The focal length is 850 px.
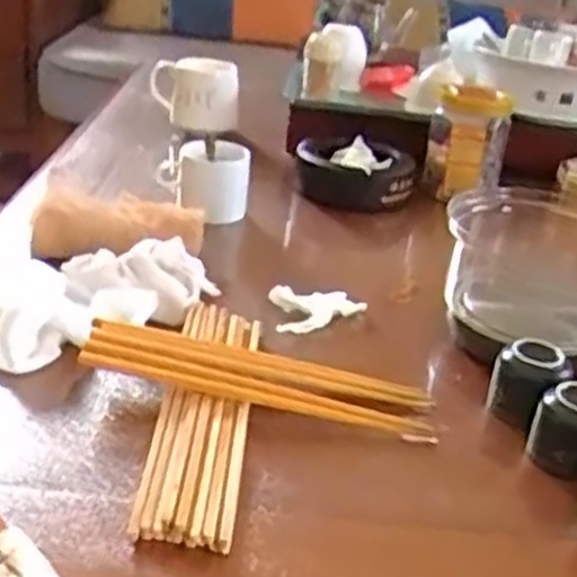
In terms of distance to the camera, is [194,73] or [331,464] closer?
[331,464]

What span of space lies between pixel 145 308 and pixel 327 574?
0.266 m

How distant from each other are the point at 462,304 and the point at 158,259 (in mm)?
252

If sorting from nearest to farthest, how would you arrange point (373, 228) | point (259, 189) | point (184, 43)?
1. point (373, 228)
2. point (259, 189)
3. point (184, 43)

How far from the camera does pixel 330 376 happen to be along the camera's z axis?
59.9 centimetres

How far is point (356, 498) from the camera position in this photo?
519 mm

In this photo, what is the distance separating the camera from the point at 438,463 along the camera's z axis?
55.3 centimetres

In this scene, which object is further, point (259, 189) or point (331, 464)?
point (259, 189)

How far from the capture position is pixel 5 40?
185.7 cm

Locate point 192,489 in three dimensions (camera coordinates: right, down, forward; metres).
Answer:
(-0.054, 0.112, 0.477)

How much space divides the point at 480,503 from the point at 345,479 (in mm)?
85

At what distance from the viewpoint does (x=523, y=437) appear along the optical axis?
22.85 inches

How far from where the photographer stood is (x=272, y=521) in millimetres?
496

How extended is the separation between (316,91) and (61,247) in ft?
1.523

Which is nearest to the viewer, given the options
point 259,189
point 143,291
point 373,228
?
point 143,291

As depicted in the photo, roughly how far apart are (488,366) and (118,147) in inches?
23.78

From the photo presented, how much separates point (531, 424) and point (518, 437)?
0.047 feet

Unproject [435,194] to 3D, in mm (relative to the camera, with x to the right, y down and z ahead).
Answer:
(176, -113, 1010)

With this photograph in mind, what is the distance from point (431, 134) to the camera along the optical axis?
3.411 ft

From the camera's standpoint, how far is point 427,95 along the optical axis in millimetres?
1067

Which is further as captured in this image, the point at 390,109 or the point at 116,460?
the point at 390,109

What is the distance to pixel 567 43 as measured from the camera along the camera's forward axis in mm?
1089

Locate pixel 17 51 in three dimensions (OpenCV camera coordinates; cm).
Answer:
(-58.9, -51.6, 186.3)
